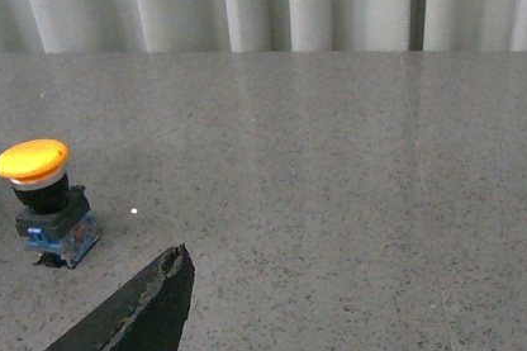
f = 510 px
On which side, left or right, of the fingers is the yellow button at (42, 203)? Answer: I'd say left.
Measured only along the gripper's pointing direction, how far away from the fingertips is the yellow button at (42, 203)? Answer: 6.5 in from the fingertips.
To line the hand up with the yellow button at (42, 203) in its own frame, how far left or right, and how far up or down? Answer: Move 7.3 in to the left and 4.3 in down.
